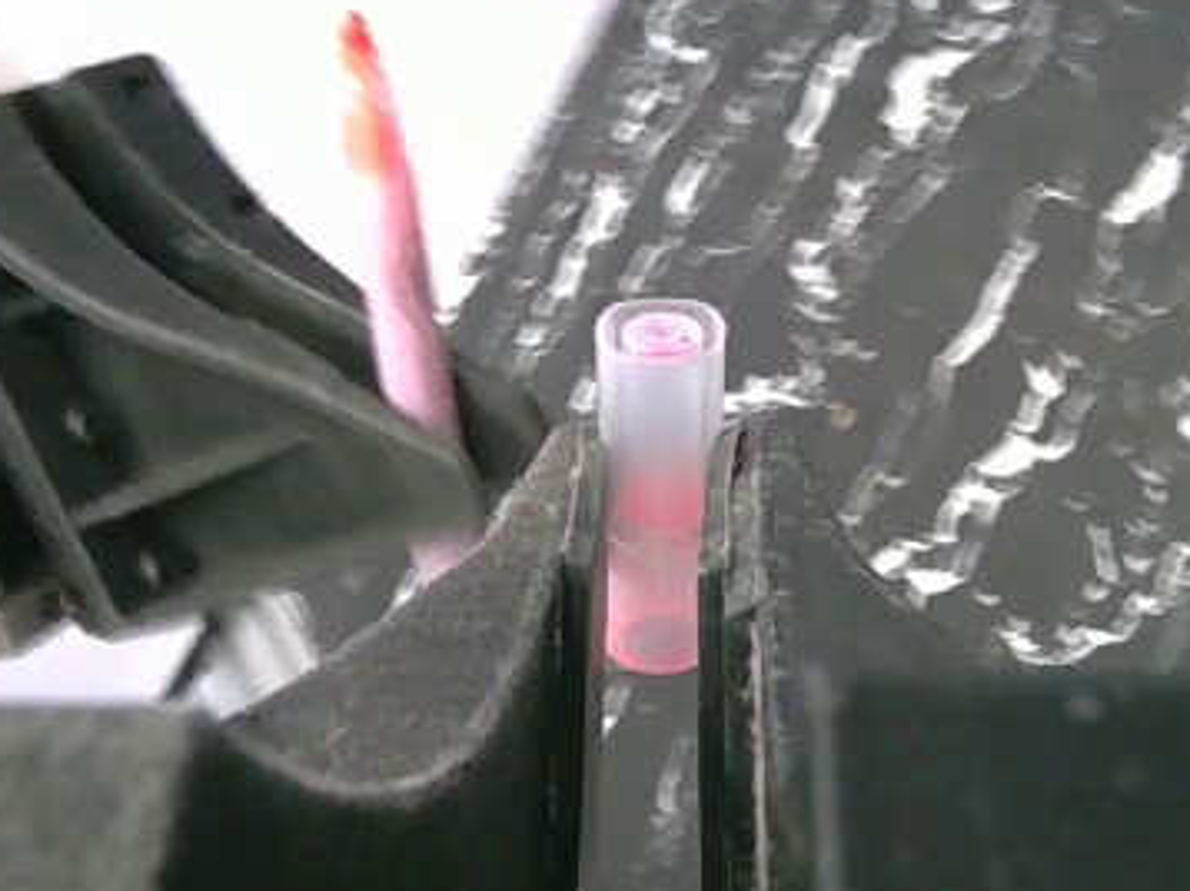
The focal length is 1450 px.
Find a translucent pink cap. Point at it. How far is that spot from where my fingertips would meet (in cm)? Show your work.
Where the fingertips would meet: pixel (672, 457), depth ≈ 14.9 cm
Translucent pink cap: pixel (659, 334), depth ≈ 14.0 cm
Forward = object depth - fingertip depth = 14.0 - 14.9 = -0.9 cm
Right of the fingertips ≈ -0.1 cm
Down from the fingertips ≈ -1.3 cm
Distance = sqrt(forward^2 + right^2 + down^2) = sqrt((-0.9)^2 + (-0.1)^2 + (-1.3)^2) = 1.6 cm
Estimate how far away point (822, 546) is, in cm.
10.5
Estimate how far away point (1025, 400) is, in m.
0.458
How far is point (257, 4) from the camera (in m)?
0.701
